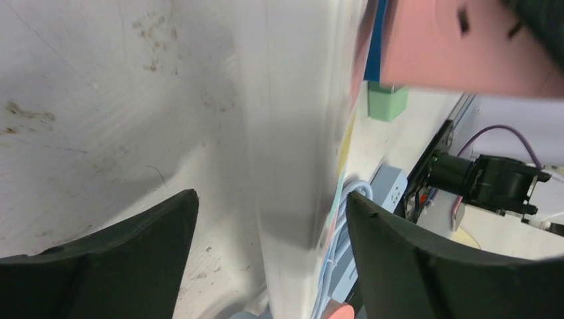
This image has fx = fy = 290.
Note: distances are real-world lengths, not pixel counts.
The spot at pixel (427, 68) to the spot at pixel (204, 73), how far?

They're about 0.116 m apart.

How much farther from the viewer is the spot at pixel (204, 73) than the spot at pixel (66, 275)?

Around 0.098 m, I think.

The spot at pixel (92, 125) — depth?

0.128 m, roughly.

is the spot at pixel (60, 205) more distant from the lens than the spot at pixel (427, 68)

Yep

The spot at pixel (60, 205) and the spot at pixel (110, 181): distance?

Roughly 0.022 m in a straight line.

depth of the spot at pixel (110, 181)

The depth is 0.141 m.

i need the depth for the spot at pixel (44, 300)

It's 0.057 m away.

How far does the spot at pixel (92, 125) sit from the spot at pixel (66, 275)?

I'd say 0.088 m.

